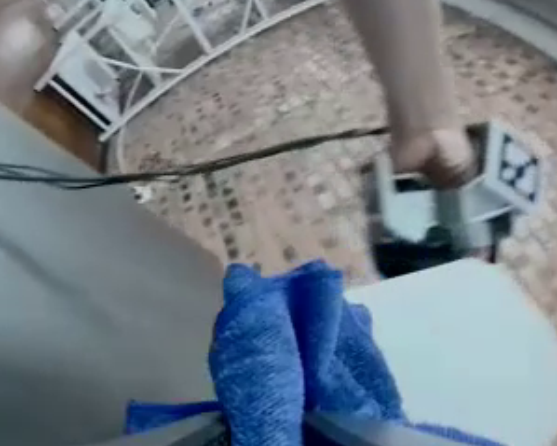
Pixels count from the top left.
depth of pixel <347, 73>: 49.0in
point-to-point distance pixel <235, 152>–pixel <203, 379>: 39.0in
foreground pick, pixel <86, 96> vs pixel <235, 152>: pixel <235, 152>
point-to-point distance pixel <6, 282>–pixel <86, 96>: 79.2in
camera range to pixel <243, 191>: 42.5in
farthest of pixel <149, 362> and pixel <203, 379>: pixel <203, 379>
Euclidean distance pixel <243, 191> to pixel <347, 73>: 29.3in
